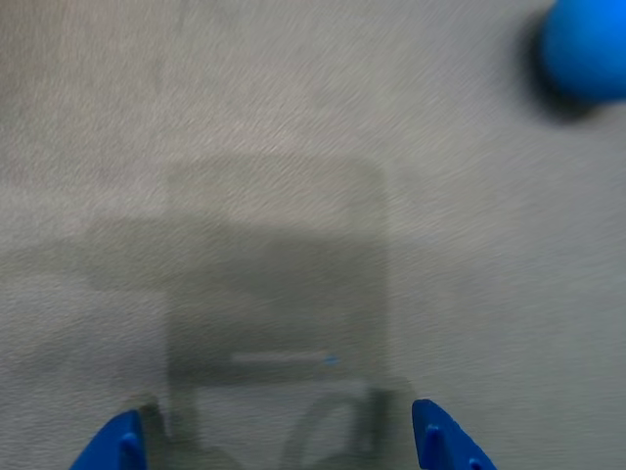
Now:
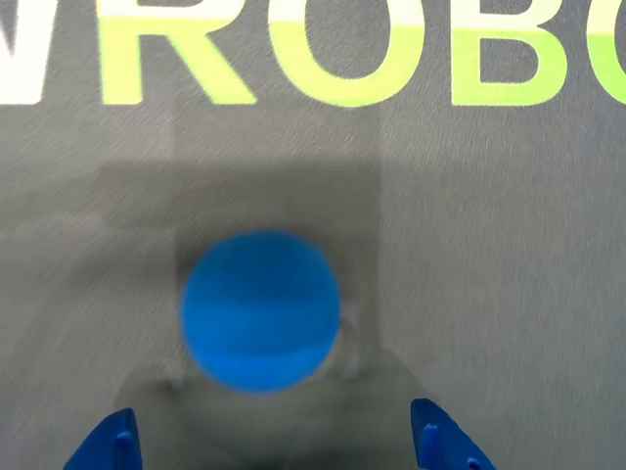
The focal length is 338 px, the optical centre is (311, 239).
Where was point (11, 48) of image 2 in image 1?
out of view
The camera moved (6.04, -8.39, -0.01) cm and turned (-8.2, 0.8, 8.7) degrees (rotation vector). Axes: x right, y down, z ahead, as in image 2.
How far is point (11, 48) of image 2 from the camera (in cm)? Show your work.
In image 1: out of view, so can't triangulate
Estimated depth ≈ 8.1 cm
